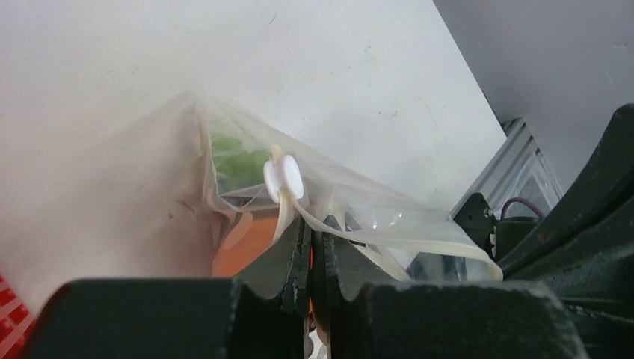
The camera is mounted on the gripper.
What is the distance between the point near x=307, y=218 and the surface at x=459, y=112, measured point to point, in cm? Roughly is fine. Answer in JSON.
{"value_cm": 47}

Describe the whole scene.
A dark gripper reaches up from the bottom of the picture towards a translucent plastic bag or sheet on a plain white surface. Green and orange things show through the plastic, and a small white oval piece sits near its middle. There is part of a red patterned object at the lower left, and dark equipment and a grey area on the right.

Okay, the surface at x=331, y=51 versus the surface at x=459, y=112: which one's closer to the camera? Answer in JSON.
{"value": "surface at x=331, y=51"}

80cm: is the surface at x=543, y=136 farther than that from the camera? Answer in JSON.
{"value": false}

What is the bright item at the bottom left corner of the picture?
It is a red object with a pattern of small holes or dots, only partly in view.

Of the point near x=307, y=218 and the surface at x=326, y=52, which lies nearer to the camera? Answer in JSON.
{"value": "point near x=307, y=218"}

